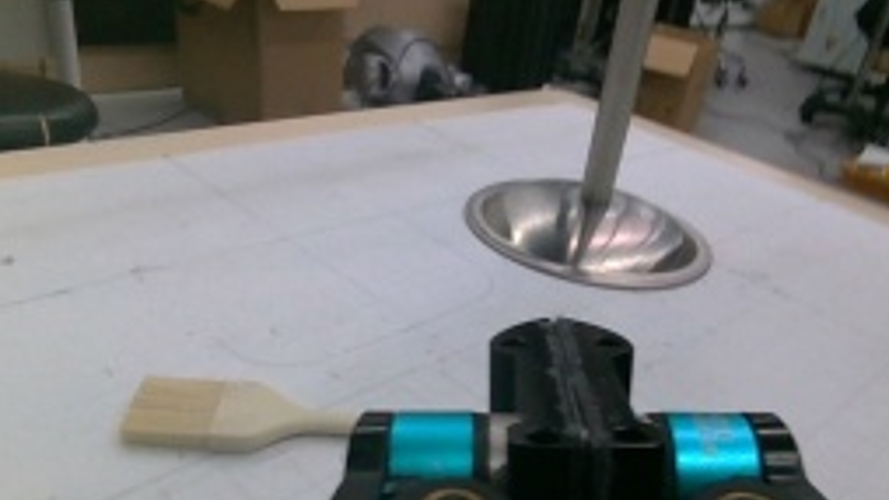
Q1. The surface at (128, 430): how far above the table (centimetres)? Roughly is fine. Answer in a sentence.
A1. It's 0cm up.

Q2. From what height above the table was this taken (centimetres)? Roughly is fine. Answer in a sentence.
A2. The camera is at 18cm.

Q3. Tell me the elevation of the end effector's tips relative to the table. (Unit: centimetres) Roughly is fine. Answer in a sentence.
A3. The drop is 11cm.

